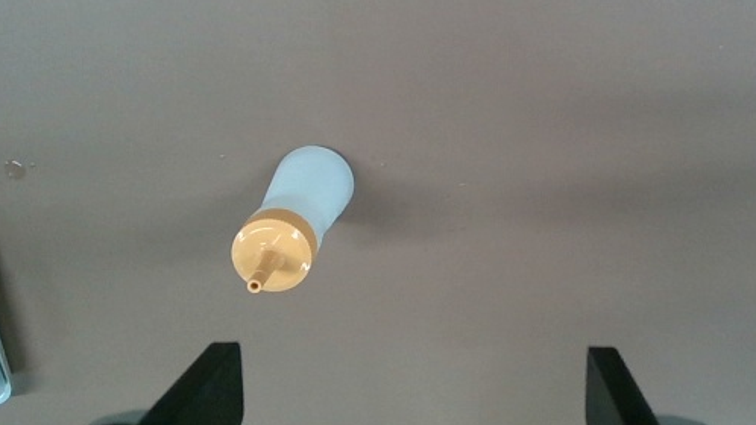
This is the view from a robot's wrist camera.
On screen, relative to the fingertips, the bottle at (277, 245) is higher.
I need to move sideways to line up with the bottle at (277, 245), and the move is 104 millimetres to the left.
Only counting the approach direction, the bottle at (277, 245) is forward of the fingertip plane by 215 millimetres.
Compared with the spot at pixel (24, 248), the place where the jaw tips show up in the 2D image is lower.
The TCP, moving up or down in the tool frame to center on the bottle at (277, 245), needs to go 30 millimetres down.
